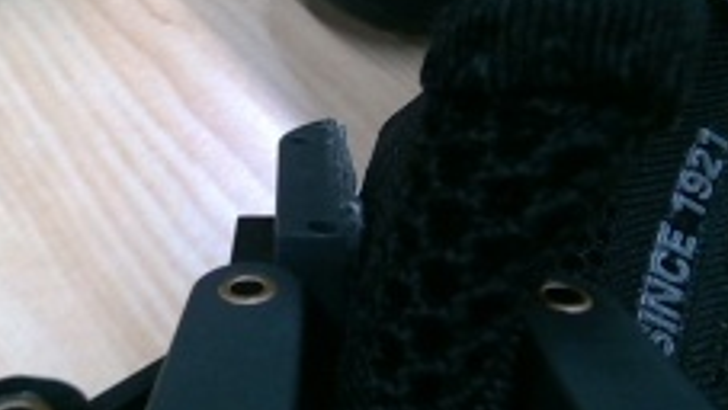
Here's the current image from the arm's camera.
the point at (719,152) depth (centimeters) = 14.0
more distant of the point at (24,251) / the point at (662,280) = point at (24,251)
lens-to-point at (254,293) distance (centimeters) = 7.9
the point at (104,145) minus the point at (328,305) depth (centimeters) = 13.4
d(the point at (254,293), the point at (328,305)) (centimeters) = 1.1
the point at (203,257) z-depth (centimeters) = 20.5
true distance the point at (662,280) to the point at (104,145) (centimeters) = 16.7
